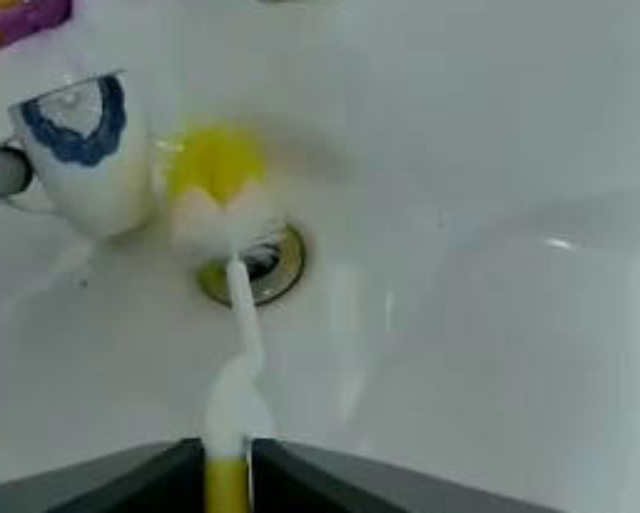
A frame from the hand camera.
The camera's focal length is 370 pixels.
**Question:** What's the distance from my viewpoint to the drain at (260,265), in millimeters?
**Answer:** Roughly 199 mm

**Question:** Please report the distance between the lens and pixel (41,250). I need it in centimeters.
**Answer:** Roughly 22.5 cm

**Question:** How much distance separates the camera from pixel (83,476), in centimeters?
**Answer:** Roughly 7.0 cm

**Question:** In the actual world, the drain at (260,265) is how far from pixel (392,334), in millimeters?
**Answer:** Roughly 77 mm

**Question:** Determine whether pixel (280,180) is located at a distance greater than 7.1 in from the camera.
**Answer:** Yes

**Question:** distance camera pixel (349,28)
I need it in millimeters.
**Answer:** Roughly 172 mm

